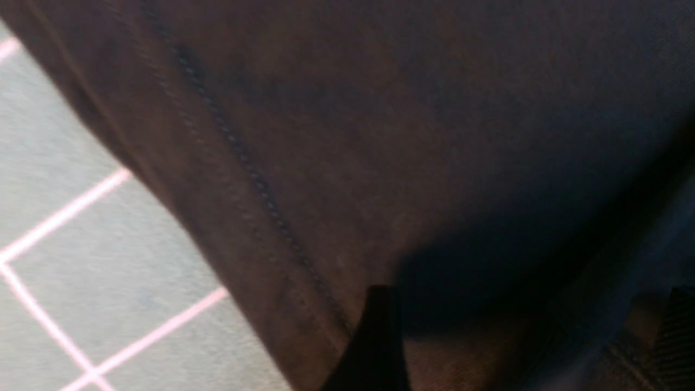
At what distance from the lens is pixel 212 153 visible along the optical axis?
0.401 ft

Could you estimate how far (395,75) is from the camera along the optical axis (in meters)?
0.118

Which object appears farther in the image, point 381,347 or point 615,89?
point 615,89

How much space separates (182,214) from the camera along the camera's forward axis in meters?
0.126

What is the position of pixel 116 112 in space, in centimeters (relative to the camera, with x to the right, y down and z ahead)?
(-5.7, -2.2, 12.0)

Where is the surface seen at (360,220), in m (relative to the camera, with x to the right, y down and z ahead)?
(0.003, 0.005, 0.126)

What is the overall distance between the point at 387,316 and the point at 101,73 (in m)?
0.088

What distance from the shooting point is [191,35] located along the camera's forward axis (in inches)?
4.60

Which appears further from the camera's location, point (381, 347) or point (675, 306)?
point (675, 306)

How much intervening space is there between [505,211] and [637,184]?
0.033 meters

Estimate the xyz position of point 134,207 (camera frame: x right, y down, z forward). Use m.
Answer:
(-0.055, 0.002, 0.125)

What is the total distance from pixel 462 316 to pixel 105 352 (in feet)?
0.320

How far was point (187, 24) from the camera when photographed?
4.58 inches

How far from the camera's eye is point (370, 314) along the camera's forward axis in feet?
0.336

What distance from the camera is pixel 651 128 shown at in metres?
0.121

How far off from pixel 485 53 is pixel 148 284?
103 mm

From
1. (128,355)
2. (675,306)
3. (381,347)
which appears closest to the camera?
(381,347)

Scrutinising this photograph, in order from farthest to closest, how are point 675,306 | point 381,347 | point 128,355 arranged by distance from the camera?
point 128,355 → point 675,306 → point 381,347

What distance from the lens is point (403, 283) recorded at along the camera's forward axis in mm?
130

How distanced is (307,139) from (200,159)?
2.7 cm

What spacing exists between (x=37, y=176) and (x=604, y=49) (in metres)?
0.142

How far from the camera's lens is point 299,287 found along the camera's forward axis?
0.129 metres
